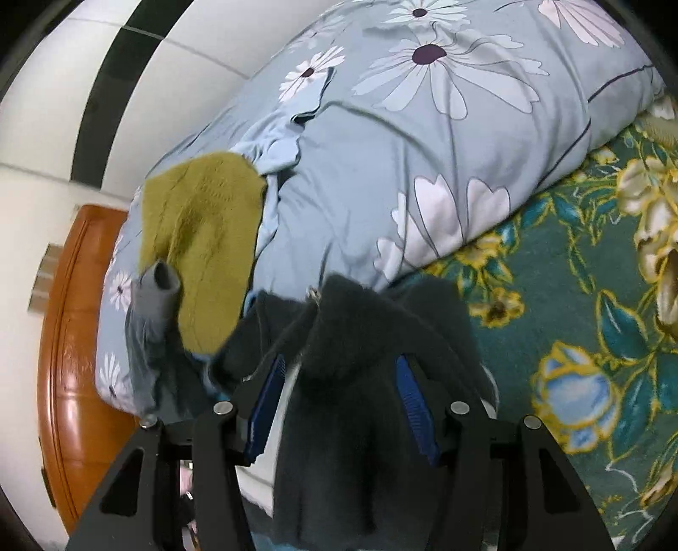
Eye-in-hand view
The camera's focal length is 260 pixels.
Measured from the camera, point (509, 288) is 0.162 m away.
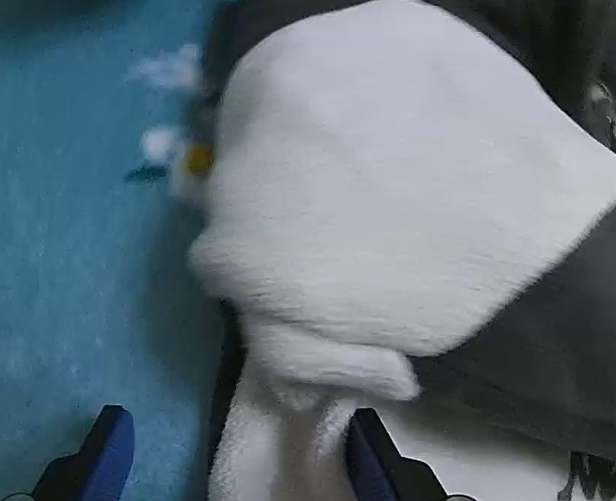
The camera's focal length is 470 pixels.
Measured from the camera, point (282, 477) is 0.112 m away.
